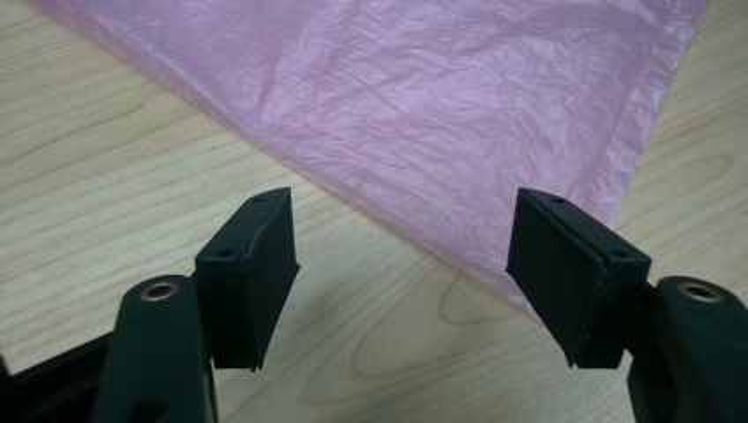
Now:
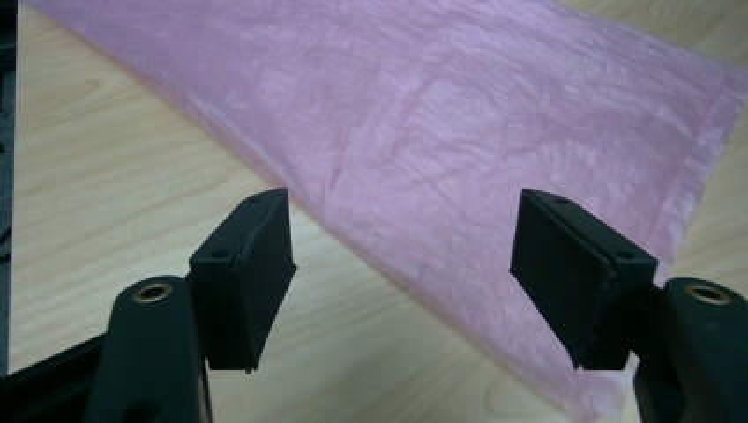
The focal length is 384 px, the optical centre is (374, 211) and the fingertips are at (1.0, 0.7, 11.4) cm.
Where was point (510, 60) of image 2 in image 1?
out of view
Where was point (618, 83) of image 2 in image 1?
out of view
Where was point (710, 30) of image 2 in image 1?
out of view
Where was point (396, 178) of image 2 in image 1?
[334, 88]
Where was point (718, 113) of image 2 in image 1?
[686, 2]
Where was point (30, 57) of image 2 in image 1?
out of view
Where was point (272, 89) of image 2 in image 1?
[195, 8]
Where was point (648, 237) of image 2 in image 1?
[614, 128]
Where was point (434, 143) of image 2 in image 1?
[377, 50]
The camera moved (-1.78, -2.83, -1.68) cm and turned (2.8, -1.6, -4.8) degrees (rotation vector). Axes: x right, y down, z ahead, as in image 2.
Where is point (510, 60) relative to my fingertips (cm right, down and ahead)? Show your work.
Match in image 1: out of view, so can't triangulate
Depth ≈ 22.0 cm
Right of the camera = (x − centre x) × depth ÷ focal length = (510 − 374) × 22.0 ÷ 384 = 7.8 cm
Down from the camera = (y − centre y) × depth ÷ focal length = (60 − 211) × 22.0 ÷ 384 = -8.7 cm
Offset = (right, down, depth) − fingertips = (7.8, -8.7, 22.0) − (1.0, 0.7, 11.4) = (6.8, -9.4, 10.6) cm
Between the fingers? no
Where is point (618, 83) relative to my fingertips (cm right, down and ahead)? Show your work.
Match in image 1: out of view, so can't triangulate
Depth ≈ 21.1 cm
Right of the camera ≈ 13.6 cm
Down from the camera ≈ -7.1 cm
Offset = (right, down, depth) − fingertips = (13.6, -7.1, 21.1) − (1.0, 0.7, 11.4) = (12.6, -7.8, 9.7) cm
Between the fingers? no
